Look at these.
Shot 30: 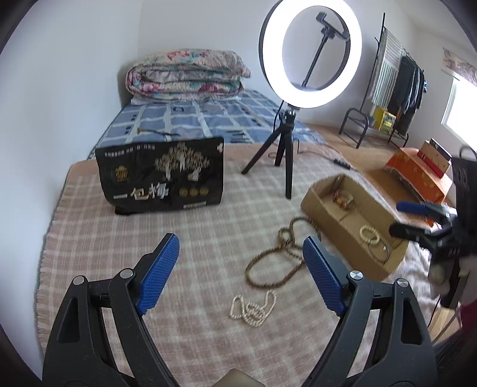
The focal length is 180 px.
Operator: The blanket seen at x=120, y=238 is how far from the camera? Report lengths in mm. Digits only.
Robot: 281
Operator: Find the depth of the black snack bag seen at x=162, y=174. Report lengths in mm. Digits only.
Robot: 311
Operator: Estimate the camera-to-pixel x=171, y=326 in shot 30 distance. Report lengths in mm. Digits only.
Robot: 192
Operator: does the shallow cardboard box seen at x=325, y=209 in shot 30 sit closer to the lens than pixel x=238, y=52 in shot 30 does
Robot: yes
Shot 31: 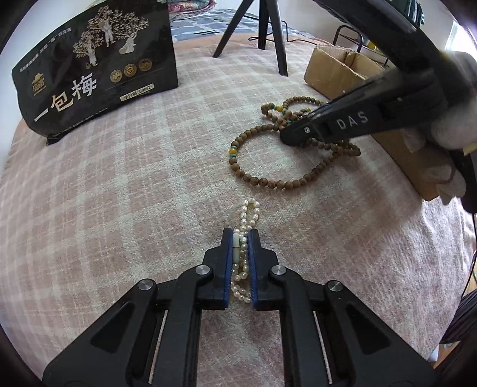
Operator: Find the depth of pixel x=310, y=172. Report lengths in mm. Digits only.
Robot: 147
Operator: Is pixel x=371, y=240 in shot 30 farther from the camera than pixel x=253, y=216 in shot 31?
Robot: yes
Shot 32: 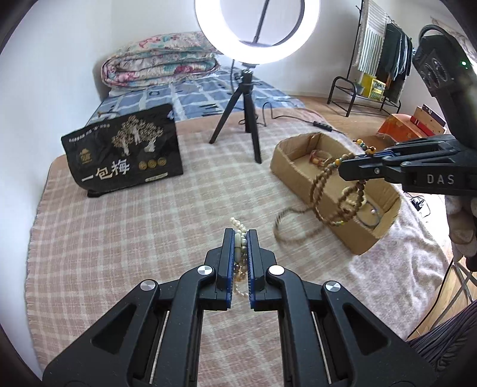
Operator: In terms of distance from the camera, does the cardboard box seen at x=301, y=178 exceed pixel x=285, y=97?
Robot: no
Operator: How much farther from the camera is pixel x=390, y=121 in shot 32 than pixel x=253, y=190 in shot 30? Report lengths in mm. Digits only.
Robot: 742
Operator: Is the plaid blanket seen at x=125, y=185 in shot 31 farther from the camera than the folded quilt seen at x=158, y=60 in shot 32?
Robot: no
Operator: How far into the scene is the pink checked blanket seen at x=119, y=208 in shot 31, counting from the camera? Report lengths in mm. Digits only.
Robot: 124
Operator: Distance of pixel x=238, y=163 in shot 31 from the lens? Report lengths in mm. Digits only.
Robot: 151
